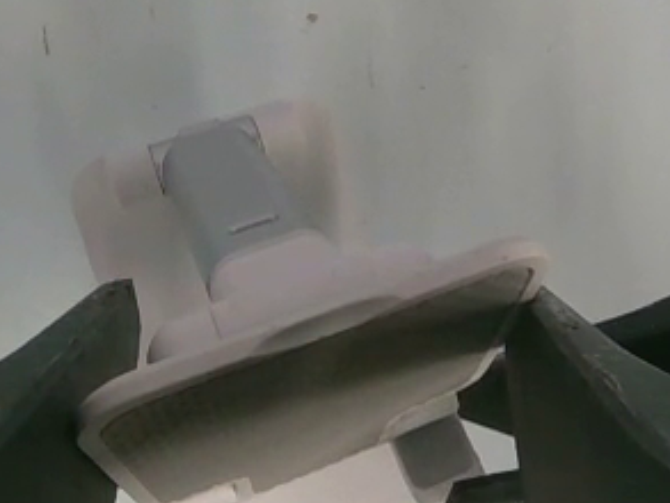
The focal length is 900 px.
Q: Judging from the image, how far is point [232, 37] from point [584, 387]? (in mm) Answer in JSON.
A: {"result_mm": 268}
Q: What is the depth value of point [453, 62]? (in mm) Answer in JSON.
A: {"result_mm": 386}
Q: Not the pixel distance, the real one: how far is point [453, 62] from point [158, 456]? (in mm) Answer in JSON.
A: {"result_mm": 289}
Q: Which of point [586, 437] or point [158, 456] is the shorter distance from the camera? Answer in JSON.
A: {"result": "point [586, 437]"}
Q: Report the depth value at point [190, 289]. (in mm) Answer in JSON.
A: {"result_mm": 221}
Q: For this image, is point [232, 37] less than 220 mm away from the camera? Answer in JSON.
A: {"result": false}
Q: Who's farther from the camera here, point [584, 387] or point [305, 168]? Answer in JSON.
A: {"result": "point [305, 168]"}
